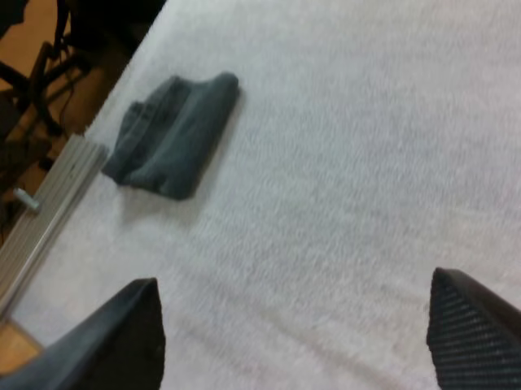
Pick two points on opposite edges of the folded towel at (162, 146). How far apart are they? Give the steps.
True size ≈ 15.5 cm
Edges: (143, 188), (192, 81)
Size in the image = sqrt((192 - 143)^2 + (188 - 81)^2) = 118 px
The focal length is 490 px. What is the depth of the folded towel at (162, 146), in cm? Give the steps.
Depth = focal length * true size / size in the image = 490 * 15.5 / 118 = 64.4 cm
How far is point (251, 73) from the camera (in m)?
0.61
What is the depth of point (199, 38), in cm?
69.6
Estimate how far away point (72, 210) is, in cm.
66.7
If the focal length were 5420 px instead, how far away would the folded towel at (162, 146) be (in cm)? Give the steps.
Depth = focal length * true size / size in the image = 5420 * 15.5 / 118 = 711.9 cm
